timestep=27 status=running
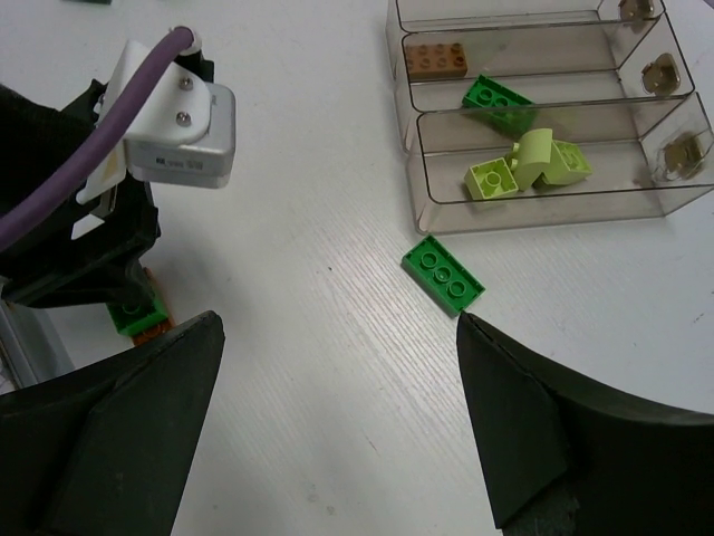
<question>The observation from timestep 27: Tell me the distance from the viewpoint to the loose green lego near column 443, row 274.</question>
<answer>~0.358 m.</answer>
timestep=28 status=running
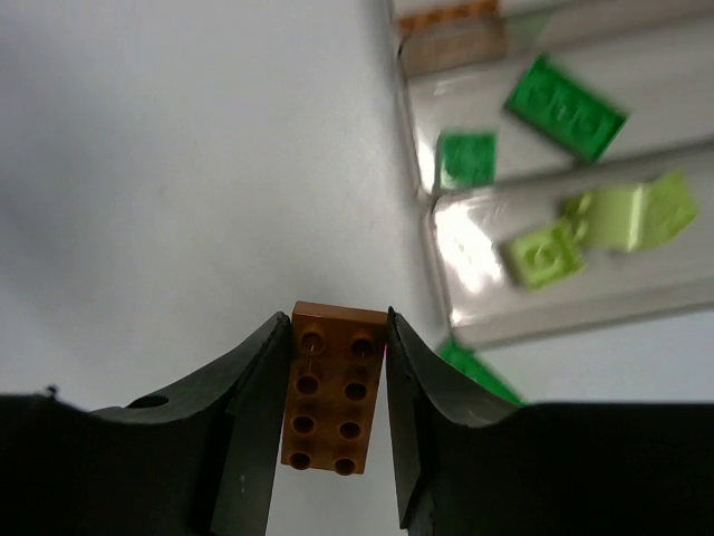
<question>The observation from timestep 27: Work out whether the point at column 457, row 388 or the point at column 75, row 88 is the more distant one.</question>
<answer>The point at column 75, row 88.</answer>
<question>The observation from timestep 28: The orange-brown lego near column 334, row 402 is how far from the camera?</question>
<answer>~0.146 m.</answer>
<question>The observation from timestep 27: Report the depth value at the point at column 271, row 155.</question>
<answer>~0.391 m.</answer>
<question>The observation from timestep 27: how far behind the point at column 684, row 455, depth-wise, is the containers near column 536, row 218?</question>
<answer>~0.309 m.</answer>
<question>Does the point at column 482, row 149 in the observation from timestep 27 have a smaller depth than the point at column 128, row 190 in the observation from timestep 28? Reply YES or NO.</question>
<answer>NO.</answer>
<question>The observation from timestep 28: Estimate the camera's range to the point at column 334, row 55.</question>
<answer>~0.265 m.</answer>
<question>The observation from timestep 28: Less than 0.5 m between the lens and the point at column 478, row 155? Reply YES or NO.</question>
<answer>YES.</answer>
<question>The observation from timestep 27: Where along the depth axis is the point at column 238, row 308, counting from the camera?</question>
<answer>~0.350 m.</answer>
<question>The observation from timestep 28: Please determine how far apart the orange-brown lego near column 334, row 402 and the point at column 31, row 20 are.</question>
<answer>~0.313 m.</answer>
